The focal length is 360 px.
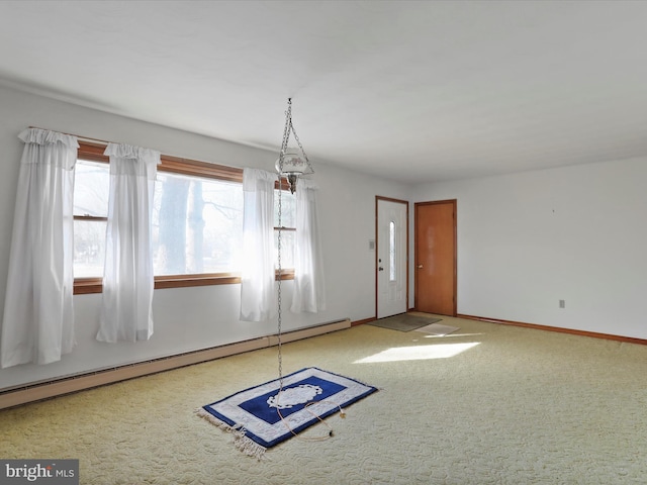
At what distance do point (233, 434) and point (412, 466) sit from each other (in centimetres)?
125

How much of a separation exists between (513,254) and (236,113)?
5.06 m

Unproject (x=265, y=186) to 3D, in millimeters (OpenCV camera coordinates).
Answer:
(-752, -726, 4598)

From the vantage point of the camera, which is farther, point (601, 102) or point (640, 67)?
point (601, 102)

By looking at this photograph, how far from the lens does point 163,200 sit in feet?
13.0

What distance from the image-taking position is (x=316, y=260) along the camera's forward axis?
17.1 ft

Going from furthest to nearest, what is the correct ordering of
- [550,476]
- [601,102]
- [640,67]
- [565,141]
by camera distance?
[565,141], [601,102], [640,67], [550,476]

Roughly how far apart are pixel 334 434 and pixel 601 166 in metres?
5.45

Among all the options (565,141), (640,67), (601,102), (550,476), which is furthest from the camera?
(565,141)

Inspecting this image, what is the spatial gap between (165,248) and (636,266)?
6.21 meters

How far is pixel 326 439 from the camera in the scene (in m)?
2.50

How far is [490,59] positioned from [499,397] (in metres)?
2.77

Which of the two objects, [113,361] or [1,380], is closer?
[1,380]

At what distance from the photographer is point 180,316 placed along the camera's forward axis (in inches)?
157

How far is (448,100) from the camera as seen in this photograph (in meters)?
3.13

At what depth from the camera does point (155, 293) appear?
12.5 feet

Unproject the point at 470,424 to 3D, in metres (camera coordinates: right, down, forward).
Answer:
(1.11, 1.37, 2.68)

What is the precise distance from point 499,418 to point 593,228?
398 cm

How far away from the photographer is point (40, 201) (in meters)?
3.01

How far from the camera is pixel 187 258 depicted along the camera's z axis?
4121mm

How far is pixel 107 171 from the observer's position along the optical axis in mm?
3549

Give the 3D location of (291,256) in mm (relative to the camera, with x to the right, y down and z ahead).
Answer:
(-460, 197, 5137)

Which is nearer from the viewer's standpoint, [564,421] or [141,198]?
[564,421]
